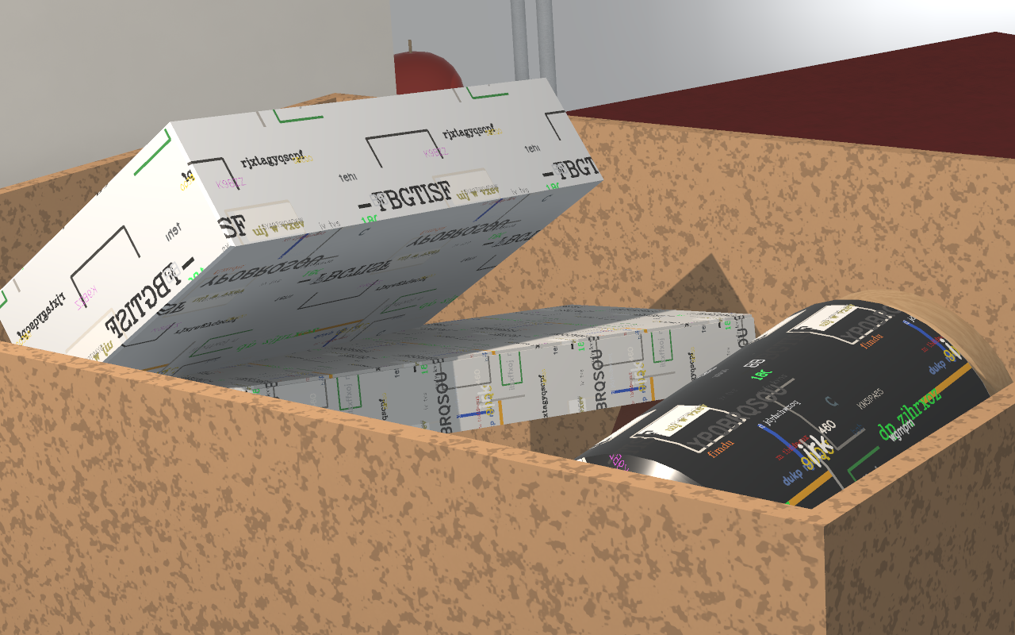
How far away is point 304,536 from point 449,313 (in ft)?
1.18

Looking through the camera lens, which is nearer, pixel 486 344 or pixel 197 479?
pixel 197 479

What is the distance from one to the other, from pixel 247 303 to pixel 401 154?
6.3 cm

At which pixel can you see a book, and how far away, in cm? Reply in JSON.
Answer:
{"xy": [500, 366], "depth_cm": 68.6}

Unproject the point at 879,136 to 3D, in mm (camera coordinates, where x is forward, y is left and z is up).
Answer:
(5598, -895, 434)

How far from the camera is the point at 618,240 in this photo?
849 mm

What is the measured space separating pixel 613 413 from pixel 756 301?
3.29 inches

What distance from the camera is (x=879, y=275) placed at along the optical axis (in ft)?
2.57

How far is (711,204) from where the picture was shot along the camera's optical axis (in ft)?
2.69

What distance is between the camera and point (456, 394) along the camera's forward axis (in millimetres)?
680

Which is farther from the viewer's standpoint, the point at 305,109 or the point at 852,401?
the point at 305,109

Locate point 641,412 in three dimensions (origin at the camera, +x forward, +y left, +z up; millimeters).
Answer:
(742, -43, -30)

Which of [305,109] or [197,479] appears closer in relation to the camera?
[197,479]

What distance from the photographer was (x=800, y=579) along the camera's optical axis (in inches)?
18.46

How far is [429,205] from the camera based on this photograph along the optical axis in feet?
2.21

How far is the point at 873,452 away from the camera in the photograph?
1.948 feet

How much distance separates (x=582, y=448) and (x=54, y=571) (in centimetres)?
30.4

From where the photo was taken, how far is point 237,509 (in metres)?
0.57
